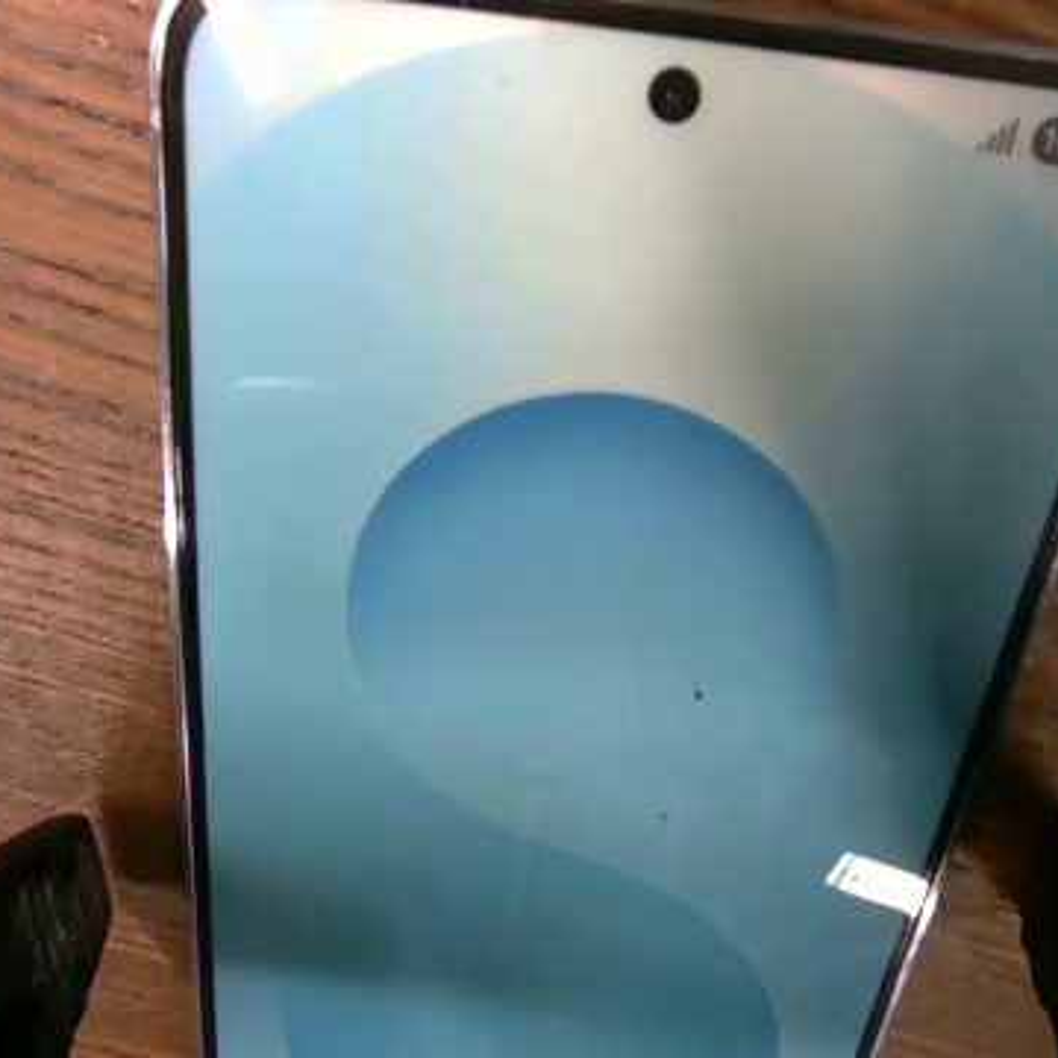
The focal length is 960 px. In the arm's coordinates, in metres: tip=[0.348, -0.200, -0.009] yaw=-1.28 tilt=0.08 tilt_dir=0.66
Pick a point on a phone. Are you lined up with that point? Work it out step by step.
Phone: pixel (662, 289)
Where the gripper would land: (565, 862)
Offset right in the picture: about 0.007 m
Offset up in the picture: about 0.056 m
Picture right, in the arm's axes = (cos(yaw), sin(yaw)) = (cos(-1.28), sin(-1.28)) = (0.287, -0.958)
Picture up, in the arm's axes = (-sin(yaw), cos(yaw)) = (0.958, 0.287)
Move = offset right * picture right + offset up * picture up = 0.007 * (0.287, -0.958) + 0.056 * (0.958, 0.287) = (0.056, 0.009) m
Target = tip + move = (0.348, -0.200) + (0.056, 0.009) = (0.404, -0.191) m
Length of the move = sqrt(0.056^2 + 0.009^2) = 0.057 m
Lined up (within 0.02 m)? 0.057 >= 0.02, so no
